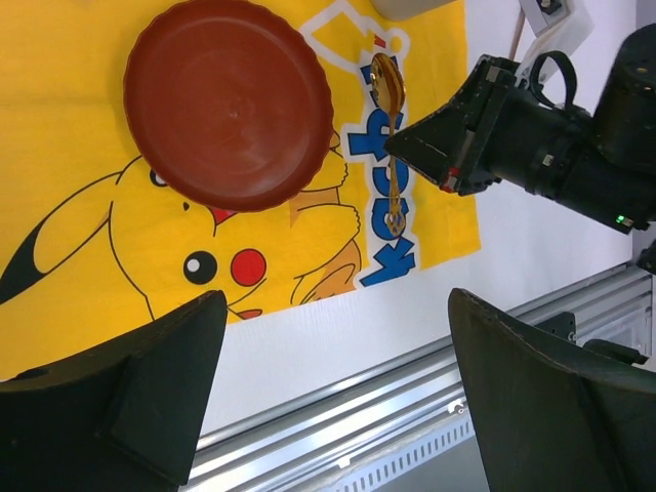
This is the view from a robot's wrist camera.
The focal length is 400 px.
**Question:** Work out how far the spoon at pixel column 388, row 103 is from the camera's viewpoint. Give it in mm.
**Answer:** Roughly 407 millimetres from the viewpoint.

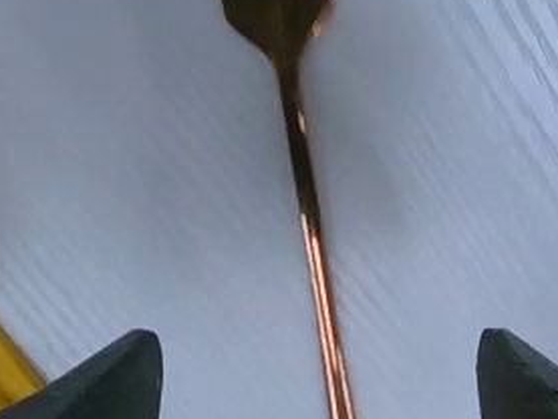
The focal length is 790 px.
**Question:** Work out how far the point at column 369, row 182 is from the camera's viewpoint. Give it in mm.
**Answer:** Roughly 174 millimetres from the viewpoint.

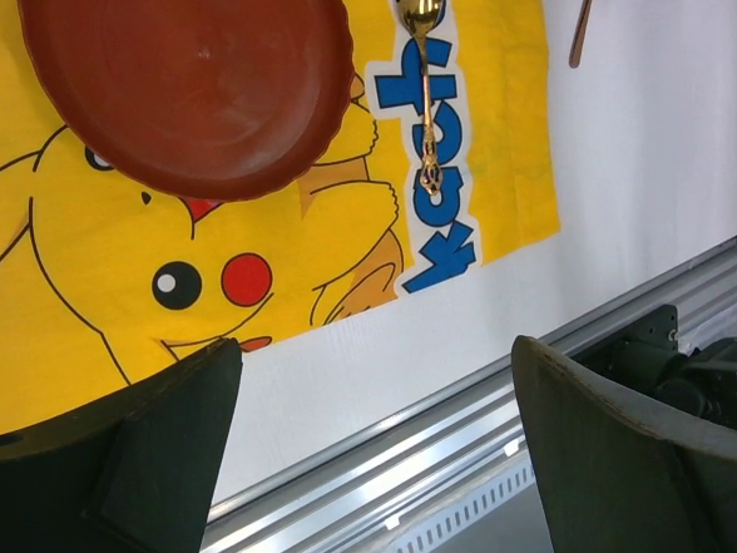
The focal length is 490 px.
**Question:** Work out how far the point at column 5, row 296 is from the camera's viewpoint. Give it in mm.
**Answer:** Roughly 264 millimetres from the viewpoint.

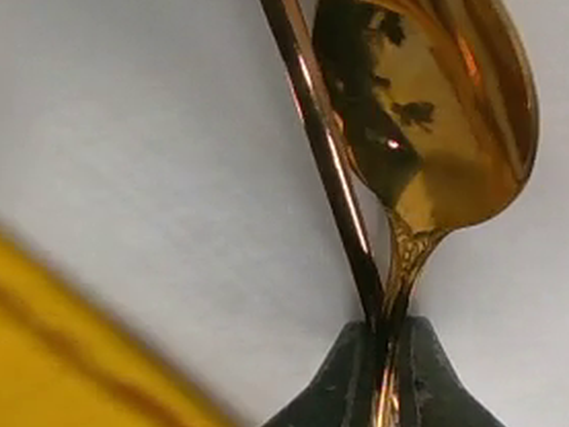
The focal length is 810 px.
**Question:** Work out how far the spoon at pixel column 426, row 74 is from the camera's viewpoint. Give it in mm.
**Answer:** Roughly 112 millimetres from the viewpoint.

